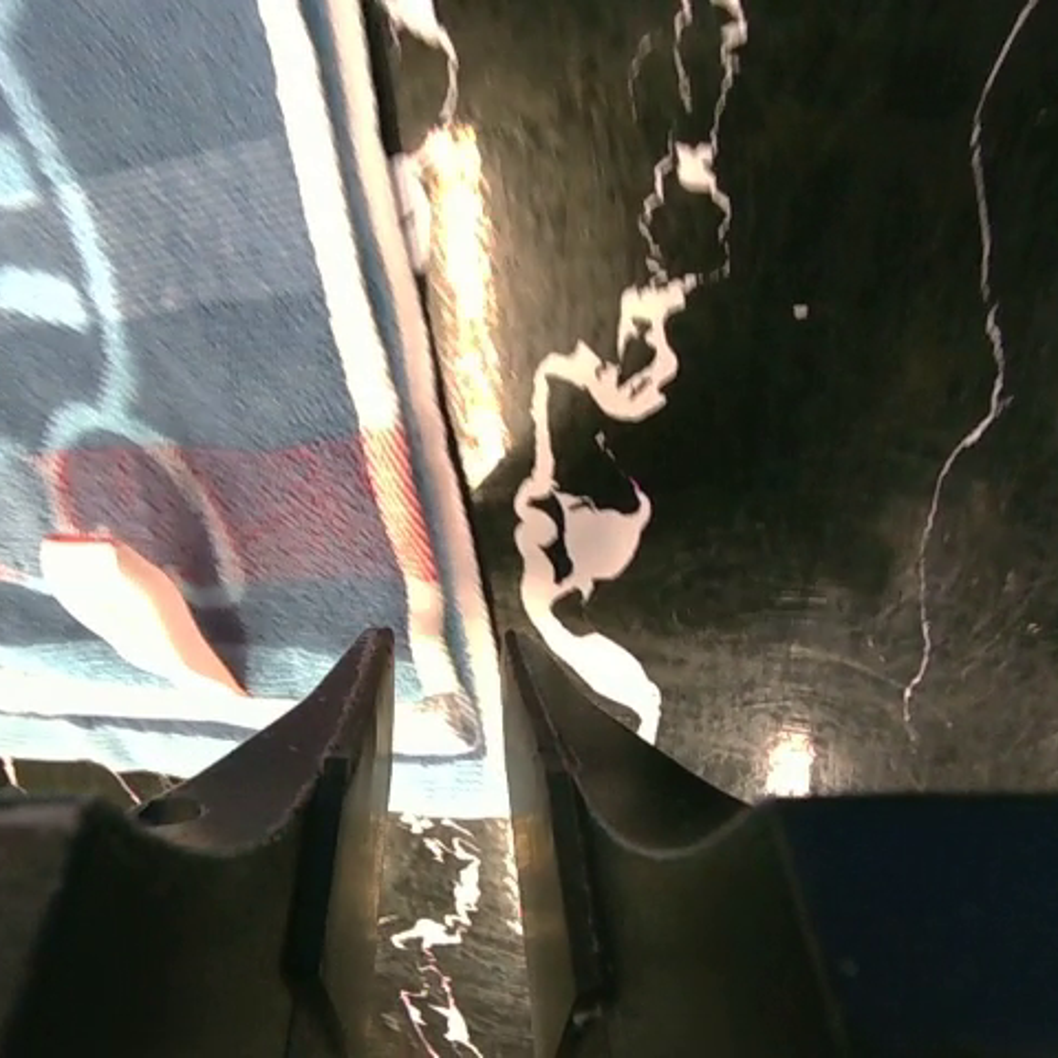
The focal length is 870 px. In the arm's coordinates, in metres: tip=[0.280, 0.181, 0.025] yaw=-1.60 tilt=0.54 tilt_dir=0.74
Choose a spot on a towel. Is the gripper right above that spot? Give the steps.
Towel: pixel (78, 265)
Going straight down, the gripper lands at: (476, 608)
Error right in the image: about -0.069 m
Error up in the image: about 0.060 m
Image right, in the arm's axes = (cos(yaw), sin(yaw)) = (cos(-1.60), sin(-1.60)) = (-0.029, -1.000)
Image up, in the arm's axes = (-sin(yaw), cos(yaw)) = (1.000, -0.029)
Move = error right * image right + error up * image up = -0.069 * (-0.029, -1.000) + 0.060 * (1.000, -0.029) = (0.062, 0.067) m
Target = tip + move = (0.280, 0.181) + (0.062, 0.067) = (0.342, 0.248) m
Length of the move = sqrt(0.062^2 + 0.067^2) = 0.091 m
Lined up (within 0.02 m)? 0.091 >= 0.02, so no
